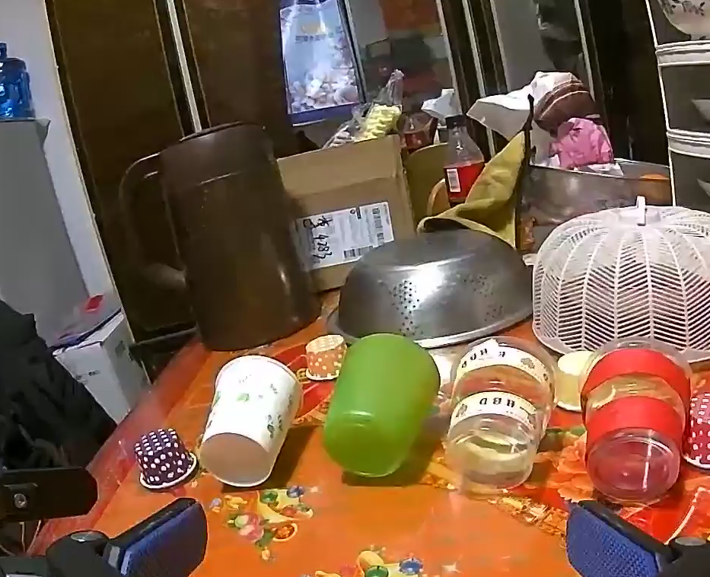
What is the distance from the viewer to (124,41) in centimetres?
111.8

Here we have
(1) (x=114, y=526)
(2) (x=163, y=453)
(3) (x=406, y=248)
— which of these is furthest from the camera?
(3) (x=406, y=248)

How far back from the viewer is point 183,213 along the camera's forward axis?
62.2cm

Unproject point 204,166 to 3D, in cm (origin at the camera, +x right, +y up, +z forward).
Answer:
(-16.5, 13.7, 60.2)

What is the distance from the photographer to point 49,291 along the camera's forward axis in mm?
1523

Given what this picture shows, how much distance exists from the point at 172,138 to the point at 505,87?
730mm

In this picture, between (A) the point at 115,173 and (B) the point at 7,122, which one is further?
(B) the point at 7,122

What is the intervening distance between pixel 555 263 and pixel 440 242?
0.600ft

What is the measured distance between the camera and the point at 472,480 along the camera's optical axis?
0.326 meters

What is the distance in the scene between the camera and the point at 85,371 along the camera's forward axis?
3.934 feet

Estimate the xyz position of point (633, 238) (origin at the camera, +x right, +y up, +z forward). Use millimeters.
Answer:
(223, 46, 419)

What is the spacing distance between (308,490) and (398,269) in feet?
0.898

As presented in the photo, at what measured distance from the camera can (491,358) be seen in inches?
13.04

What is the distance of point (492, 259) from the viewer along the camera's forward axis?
0.570 meters

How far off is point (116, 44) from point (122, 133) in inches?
8.31

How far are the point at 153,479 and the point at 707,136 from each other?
59.1 cm

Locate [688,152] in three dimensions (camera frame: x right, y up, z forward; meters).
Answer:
(0.344, 0.155, 0.511)

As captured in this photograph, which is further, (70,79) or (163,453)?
(70,79)

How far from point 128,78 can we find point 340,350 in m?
0.969

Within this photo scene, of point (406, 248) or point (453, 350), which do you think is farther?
point (406, 248)

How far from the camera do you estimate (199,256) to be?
63.2cm

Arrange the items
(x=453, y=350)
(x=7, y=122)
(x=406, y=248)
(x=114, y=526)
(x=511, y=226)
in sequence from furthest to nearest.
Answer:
(x=7, y=122) > (x=511, y=226) > (x=406, y=248) > (x=453, y=350) > (x=114, y=526)

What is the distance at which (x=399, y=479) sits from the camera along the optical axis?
1.137ft
